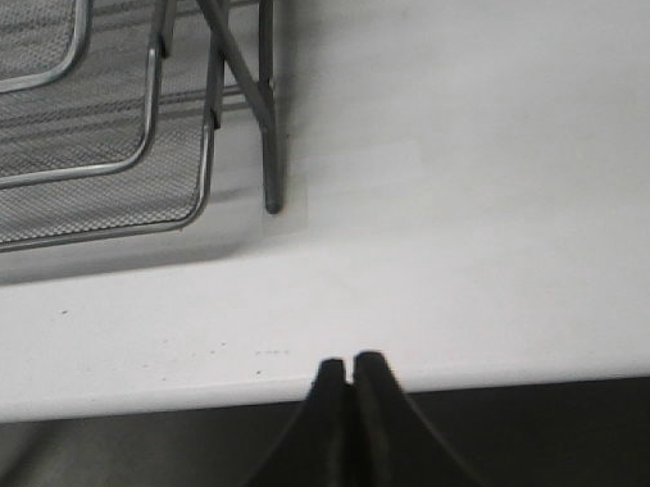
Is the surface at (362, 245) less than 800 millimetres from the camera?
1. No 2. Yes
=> 2
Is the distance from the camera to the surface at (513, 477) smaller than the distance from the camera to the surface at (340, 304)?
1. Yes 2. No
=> 2
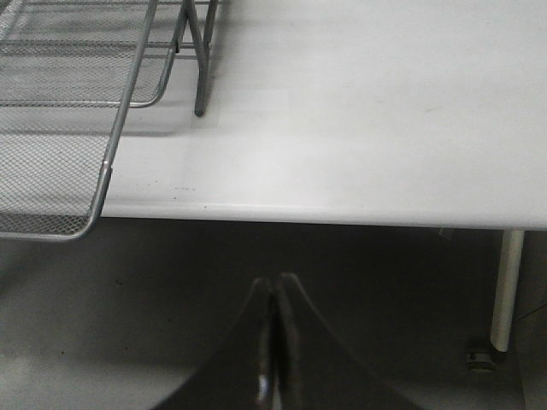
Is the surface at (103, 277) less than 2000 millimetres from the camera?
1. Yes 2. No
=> 1
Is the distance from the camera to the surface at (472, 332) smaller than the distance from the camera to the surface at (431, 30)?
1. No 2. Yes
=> 1
